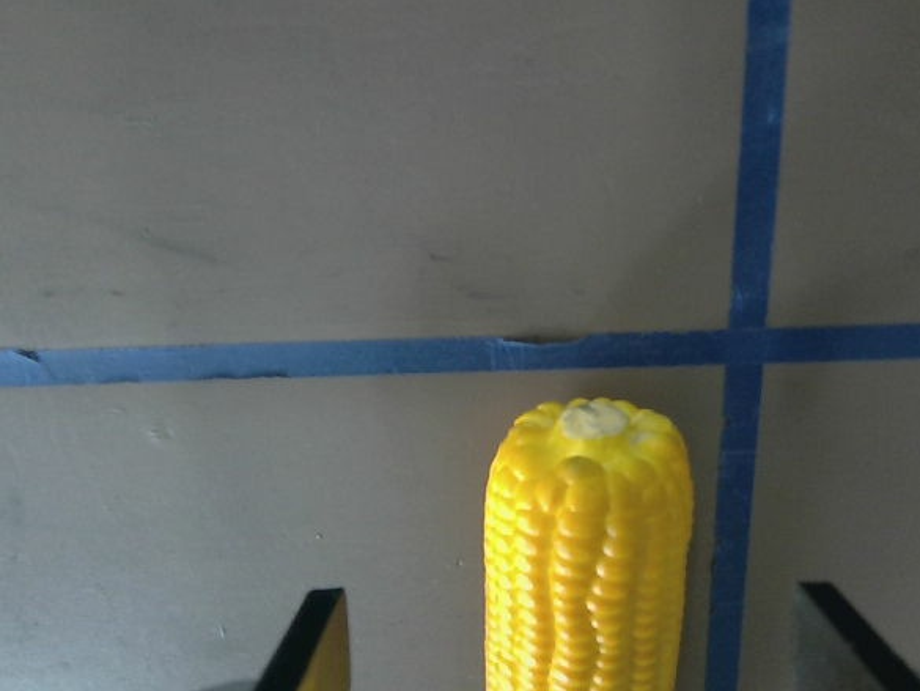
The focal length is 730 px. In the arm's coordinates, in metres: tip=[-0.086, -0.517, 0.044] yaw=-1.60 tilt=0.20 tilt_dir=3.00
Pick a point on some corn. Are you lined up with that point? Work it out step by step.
Corn: at (588, 491)
Spot straight below the gripper: (563, 602)
Error right in the picture ≈ 0.005 m
Error up in the picture ≈ 0.026 m
Picture right, in the arm's axes = (cos(yaw), sin(yaw)) = (cos(-1.60), sin(-1.60)) = (-0.029, -1.000)
Picture up, in the arm's axes = (-sin(yaw), cos(yaw)) = (1.000, -0.029)
Move = error right × picture right + error up × picture up = 0.005 × (-0.029, -1.000) + 0.026 × (1.000, -0.029) = (0.026, -0.006) m
New position = tip + move = (-0.086, -0.517) + (0.026, -0.006) = (-0.060, -0.523) m
Length of the move = √(0.026² + (-0.006)²) = 0.027 m
Lined up (within 0.02 m)? 0.027 ≥ 0.02, so no
